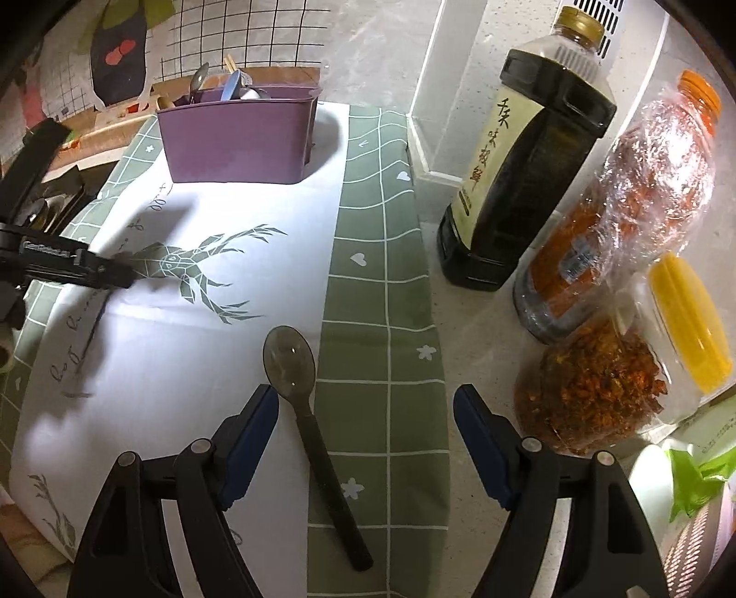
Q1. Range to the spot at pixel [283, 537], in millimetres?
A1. 122mm

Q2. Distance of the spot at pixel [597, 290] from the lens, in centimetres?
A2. 15.5cm

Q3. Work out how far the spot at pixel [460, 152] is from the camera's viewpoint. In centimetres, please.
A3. 23.7cm

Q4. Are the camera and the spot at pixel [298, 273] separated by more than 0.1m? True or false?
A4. True

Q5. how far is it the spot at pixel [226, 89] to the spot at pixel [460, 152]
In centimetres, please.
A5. 27.1cm

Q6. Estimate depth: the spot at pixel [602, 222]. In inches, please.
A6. 5.3in

